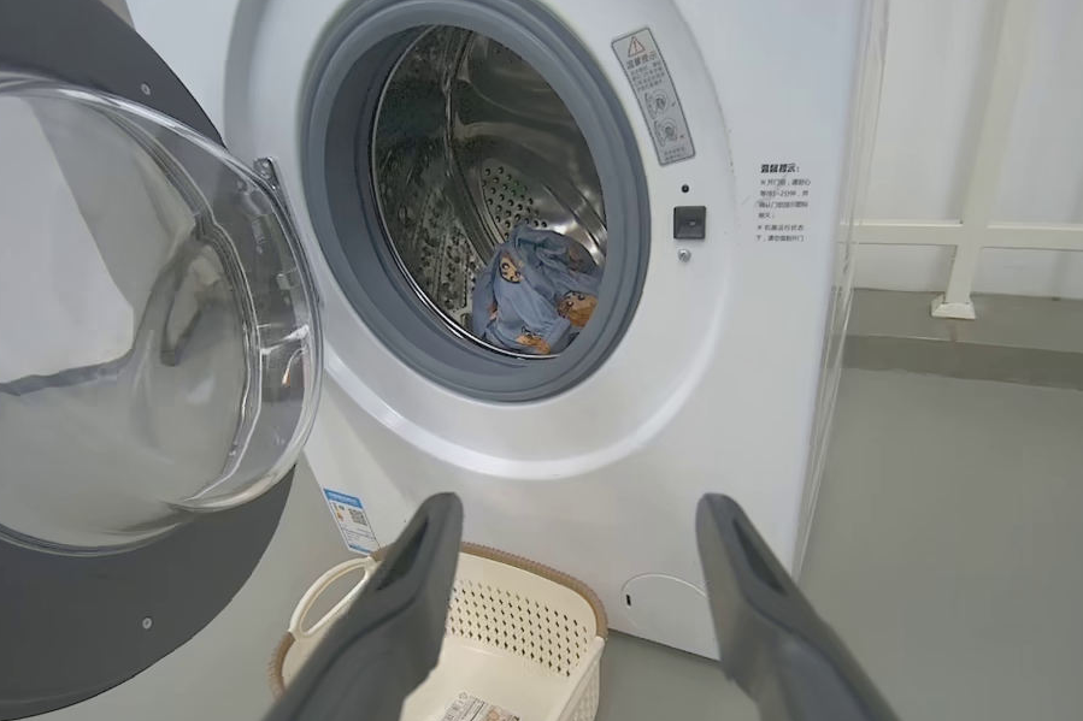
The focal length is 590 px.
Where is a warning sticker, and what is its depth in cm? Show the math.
Pixel: (637, 51)
Endpoints: (630, 32), (681, 160)
Apparent size = sqrt((681 - 630)^2 + (160 - 32)^2) = 138 px
True size ≈ 7.8 cm
Depth = focal length * true size / apparent size = 590 * 7.8 / 138 = 33.3 cm
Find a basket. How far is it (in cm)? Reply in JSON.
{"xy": [498, 713], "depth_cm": 58.1}
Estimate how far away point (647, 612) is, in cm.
58.3
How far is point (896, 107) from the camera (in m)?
0.940
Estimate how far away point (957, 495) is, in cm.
75.0
